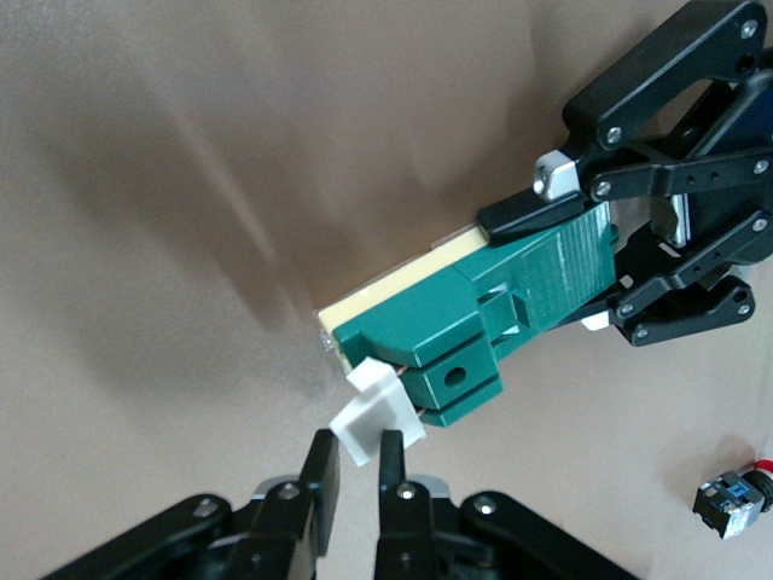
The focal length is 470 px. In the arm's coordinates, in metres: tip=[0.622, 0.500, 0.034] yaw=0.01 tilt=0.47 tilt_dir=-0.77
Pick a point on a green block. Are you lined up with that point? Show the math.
Green block: at (449, 326)
Where the gripper would land: (328, 390)
Offset right in the image ≈ 0.033 m
Offset up in the image ≈ 0.048 m
Image right, in the arm's axes = (cos(yaw), sin(yaw)) = (cos(0.01), sin(0.01)) = (1.000, 0.010)
Image up, in the arm's axes = (-sin(yaw), cos(yaw)) = (-0.010, 1.000)
Move = offset right * image right + offset up * image up = 0.033 * (1.000, 0.010) + 0.048 * (-0.010, 1.000) = (0.033, 0.048) m
New position = tip + move = (0.622, 0.500) + (0.033, 0.048) = (0.655, 0.548) m
Distance to move = sqrt(0.033^2 + 0.048^2) = 0.058 m
Lined up (within 0.02 m)? 0.058 >= 0.02, so no
